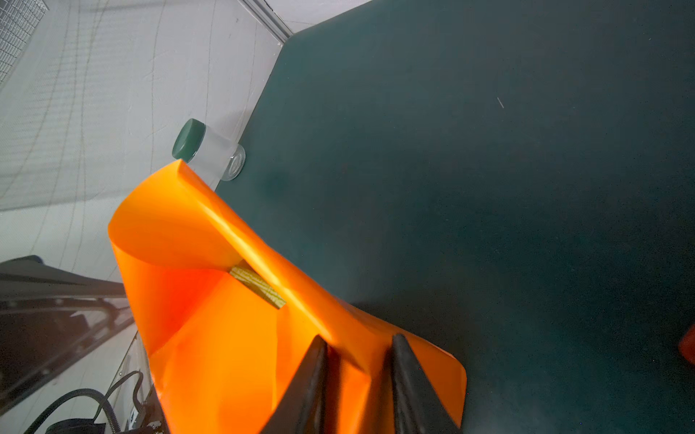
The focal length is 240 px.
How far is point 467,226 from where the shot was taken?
0.208 metres

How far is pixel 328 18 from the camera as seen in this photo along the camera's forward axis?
53.5cm

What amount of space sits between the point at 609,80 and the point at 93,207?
2.566 ft

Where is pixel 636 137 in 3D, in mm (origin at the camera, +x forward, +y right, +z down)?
(162, 186, -45)

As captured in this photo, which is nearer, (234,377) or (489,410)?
(234,377)

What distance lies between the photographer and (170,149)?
546 millimetres

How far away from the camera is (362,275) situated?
25.5cm

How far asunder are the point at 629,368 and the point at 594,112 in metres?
0.160

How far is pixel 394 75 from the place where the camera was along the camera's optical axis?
0.332 metres

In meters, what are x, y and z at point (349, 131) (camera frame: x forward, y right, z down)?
(0.349, -0.012, -0.106)

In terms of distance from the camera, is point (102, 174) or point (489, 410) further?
point (102, 174)

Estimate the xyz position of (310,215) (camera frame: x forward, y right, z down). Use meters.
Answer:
(0.340, -0.065, 0.008)

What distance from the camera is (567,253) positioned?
163 mm

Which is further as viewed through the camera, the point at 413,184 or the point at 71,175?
the point at 71,175

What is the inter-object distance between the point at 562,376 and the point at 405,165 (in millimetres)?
199

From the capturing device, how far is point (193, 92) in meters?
0.551

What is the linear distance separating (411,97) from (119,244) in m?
0.294

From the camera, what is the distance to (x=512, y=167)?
20.2 cm

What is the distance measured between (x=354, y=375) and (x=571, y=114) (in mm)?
234

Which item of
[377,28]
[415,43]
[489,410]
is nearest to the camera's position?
[489,410]

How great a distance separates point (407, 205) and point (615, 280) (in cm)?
15.4

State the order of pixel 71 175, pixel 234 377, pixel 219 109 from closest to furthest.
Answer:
pixel 234 377
pixel 71 175
pixel 219 109

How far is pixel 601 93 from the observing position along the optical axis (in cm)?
18.2
